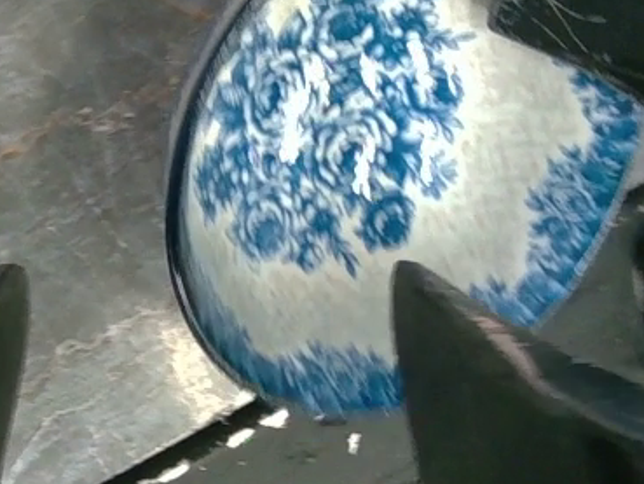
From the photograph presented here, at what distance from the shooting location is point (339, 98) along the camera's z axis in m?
0.193

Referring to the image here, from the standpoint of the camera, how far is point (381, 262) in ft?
0.684

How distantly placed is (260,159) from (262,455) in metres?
0.091

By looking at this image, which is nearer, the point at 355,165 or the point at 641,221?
the point at 355,165

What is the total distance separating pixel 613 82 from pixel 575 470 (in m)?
0.118

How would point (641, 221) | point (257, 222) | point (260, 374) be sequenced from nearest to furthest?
point (260, 374) < point (257, 222) < point (641, 221)

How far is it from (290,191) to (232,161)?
0.84 inches

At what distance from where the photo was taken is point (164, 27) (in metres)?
0.190

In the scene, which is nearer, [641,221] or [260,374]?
[260,374]

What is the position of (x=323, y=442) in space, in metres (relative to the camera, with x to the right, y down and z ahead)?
(0.000, 0.060, 0.234)

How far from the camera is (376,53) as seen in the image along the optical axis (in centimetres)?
19.0

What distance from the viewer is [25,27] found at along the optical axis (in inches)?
6.80

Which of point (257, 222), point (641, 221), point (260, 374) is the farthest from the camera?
point (641, 221)

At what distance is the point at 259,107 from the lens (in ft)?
0.588

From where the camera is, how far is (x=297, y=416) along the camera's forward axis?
0.228 m

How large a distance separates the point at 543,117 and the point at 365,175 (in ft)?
0.153

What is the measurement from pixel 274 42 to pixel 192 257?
0.055 m

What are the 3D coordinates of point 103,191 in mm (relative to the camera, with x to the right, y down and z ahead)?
(-56, -13, 189)

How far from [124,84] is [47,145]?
0.083 ft

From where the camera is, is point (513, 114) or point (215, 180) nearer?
point (215, 180)

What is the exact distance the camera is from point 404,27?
18.8 cm

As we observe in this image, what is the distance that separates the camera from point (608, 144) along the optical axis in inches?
7.64

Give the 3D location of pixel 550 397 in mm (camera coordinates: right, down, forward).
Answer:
(24, 17, 87)
